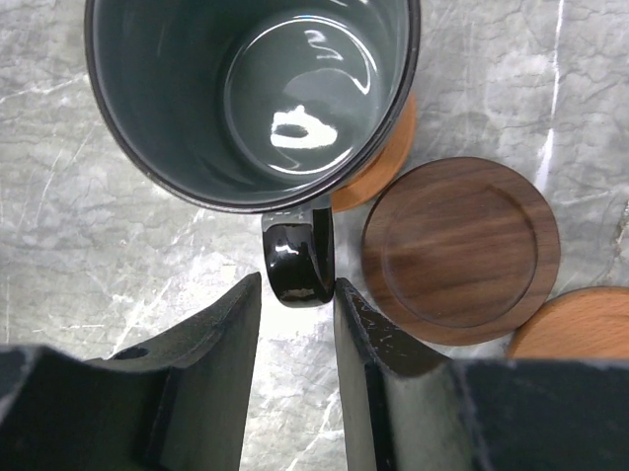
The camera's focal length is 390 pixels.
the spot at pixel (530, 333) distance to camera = 7.1 in
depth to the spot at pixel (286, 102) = 7.0 in
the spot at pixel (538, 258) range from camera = 6.9 in
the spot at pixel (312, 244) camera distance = 4.6 in
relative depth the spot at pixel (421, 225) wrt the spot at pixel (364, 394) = 4.8 in
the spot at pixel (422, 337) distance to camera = 7.4 in
